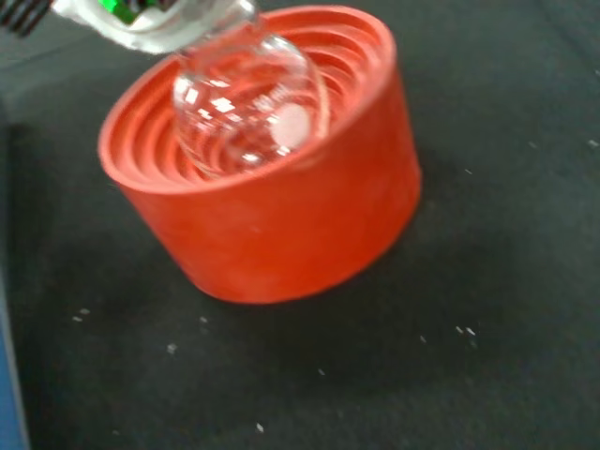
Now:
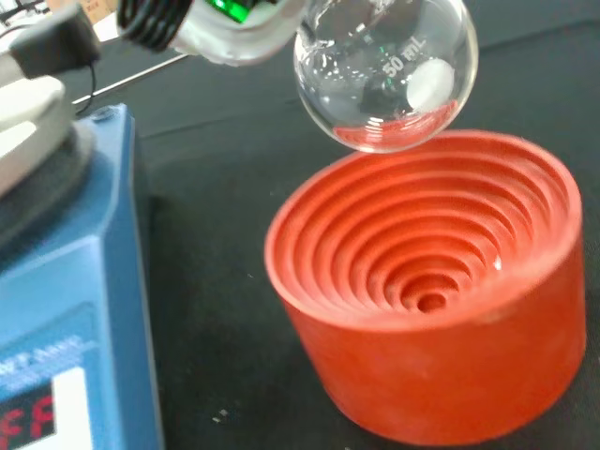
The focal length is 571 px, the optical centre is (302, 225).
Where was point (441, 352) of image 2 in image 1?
[265, 203]
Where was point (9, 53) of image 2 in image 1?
out of view
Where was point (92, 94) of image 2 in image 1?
out of view
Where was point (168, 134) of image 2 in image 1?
[26, 64]
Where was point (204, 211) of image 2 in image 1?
[65, 133]
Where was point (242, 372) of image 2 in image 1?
[105, 274]
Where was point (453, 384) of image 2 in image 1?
[284, 236]
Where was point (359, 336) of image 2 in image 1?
[186, 199]
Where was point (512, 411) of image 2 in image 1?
[346, 258]
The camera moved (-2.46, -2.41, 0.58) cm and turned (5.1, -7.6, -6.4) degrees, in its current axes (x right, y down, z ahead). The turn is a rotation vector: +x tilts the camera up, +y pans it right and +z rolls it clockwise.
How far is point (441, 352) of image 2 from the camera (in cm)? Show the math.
In image 1: (265, 203)
Lens distortion: small
With the camera's turn undone = (265, 203) rotated by (-5.1, 7.6, 6.4) degrees = (341, 254)
Shift in x = 341 − 441 = -100 px
Pixels from centre = 341 − 302 = 39 px
Depth = (focal length × move right − pixels from centre × move ahead) / shift = (571 × (-2.46) − 39 × 0.58) / (-100) = (-1404.66 − 22.62) / (-100) = -1427.28 / (-100) = 14.3 cm
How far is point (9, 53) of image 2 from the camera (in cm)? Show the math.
In image 1: out of view, so can't triangulate
Depth by eye ≈ 22.0 cm
